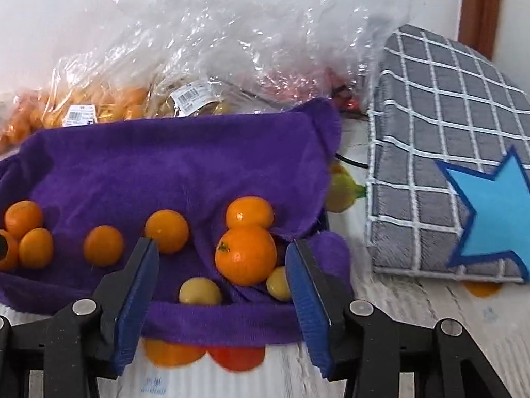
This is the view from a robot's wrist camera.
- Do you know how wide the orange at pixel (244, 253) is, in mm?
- 41 mm
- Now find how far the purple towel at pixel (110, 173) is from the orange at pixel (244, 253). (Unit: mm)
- 194 mm
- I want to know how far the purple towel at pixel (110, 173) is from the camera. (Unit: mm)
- 330 mm
